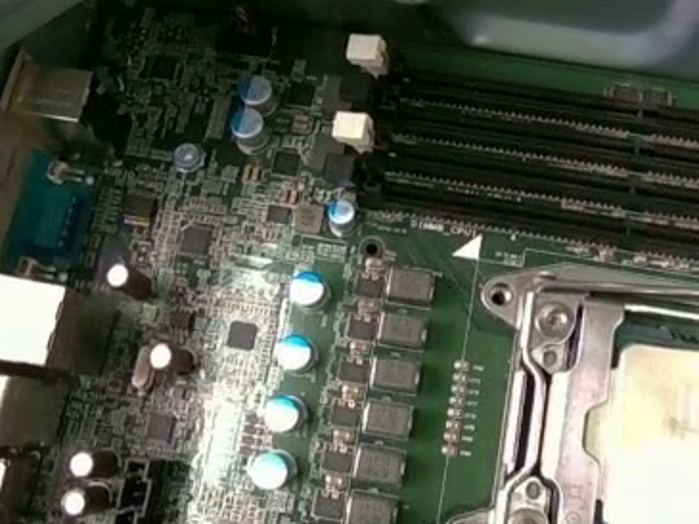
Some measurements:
Distance, the spot at (550, 203) to the spot at (52, 257)? (in cm) Round it.
12
Tell me the distance from the viewpoint to the spot at (52, 257). (in cm) Round it.
19
How far is it from the spot at (202, 121) over to the spot at (631, 50)? (in cm) Round it.
11
Can you estimate how far the spot at (313, 21) is from the spot at (339, 182)? (in cm) Round it.
6
At what distance from the camera does the spot at (339, 182) appear? (in cm) Round it.
17
